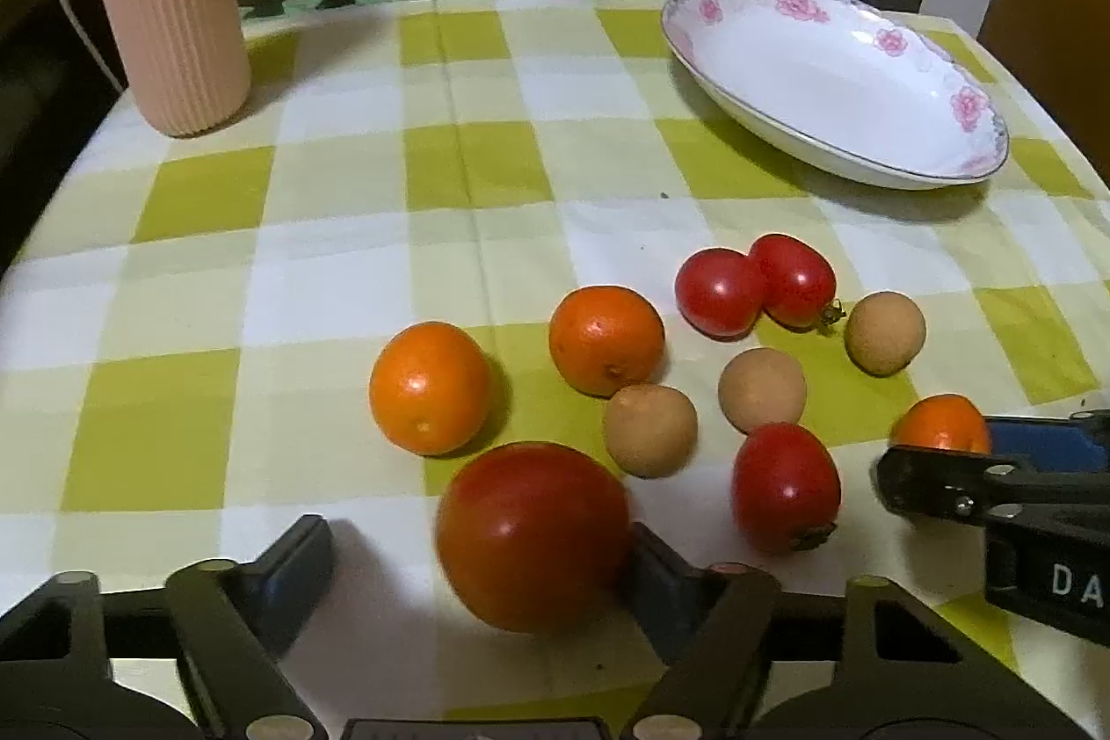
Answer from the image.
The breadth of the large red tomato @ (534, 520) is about 4.0 centimeters.
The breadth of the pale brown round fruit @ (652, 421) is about 2.5 centimeters.
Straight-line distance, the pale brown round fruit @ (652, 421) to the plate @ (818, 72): 25.4 centimeters.
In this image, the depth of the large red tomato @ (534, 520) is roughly 12.7 centimeters.
